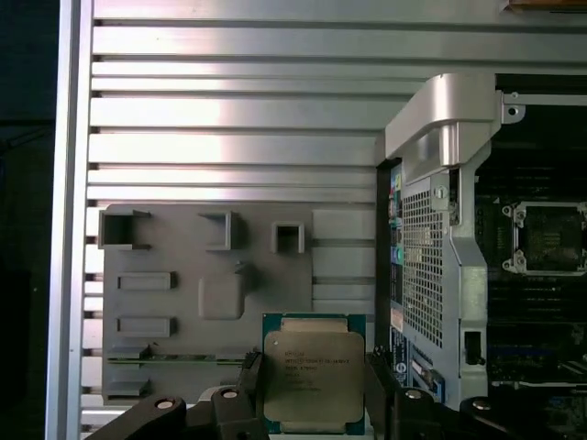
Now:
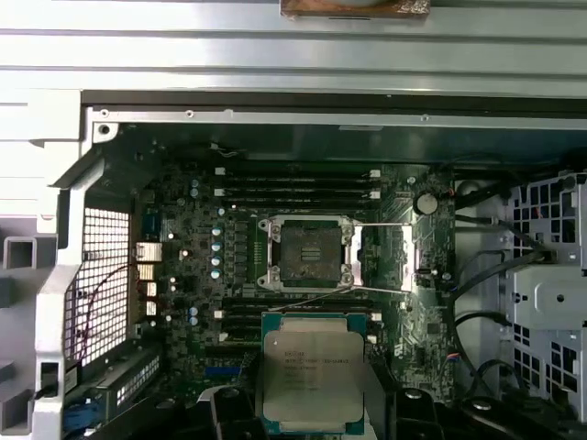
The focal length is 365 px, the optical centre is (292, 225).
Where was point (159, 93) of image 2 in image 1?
[568, 78]
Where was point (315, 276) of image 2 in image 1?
[557, 259]
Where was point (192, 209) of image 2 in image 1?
hidden
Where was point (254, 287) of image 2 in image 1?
[498, 270]
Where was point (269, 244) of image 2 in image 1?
[514, 229]
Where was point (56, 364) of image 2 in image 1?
[478, 333]
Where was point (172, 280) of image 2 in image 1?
hidden
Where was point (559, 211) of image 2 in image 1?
out of view
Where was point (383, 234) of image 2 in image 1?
out of view
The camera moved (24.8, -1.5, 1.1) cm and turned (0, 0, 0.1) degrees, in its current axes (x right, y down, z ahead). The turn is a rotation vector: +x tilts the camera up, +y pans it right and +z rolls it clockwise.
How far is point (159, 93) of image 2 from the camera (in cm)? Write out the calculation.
In image 1: (568, 78)
Lens distortion: small
Corrected for the turn = (568, 78) rotated by (0, 0, -0.1) degrees = (568, 78)
Disparity in x = 568 − 159 = 409 px
Pixels from centre = 568 − 292 = 276 px
Depth = (focal length × move right − pixels from centre × move ahead) / disparity = (365 × 24.8 − 276 × 1.1) / 409 = (9052 − 303.6) / 409 = 8748.4 / 409 = 21.4 cm
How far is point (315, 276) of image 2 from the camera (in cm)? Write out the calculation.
In image 1: (557, 259)
Lens distortion: small
Corrected for the turn = (557, 259) rotated by (0, 0, -0.1) degrees = (557, 259)
Disparity in x = 557 − 315 = 242 px
Pixels from centre = 557 − 292 = 265 px
Depth = (focal length × move right − pixels from centre × move ahead) / disparity = (365 × 24.8 − 265 × 1.1) / 242 = (9052 − 291.5) / 242 = 8760.5 / 242 = 36.2 cm
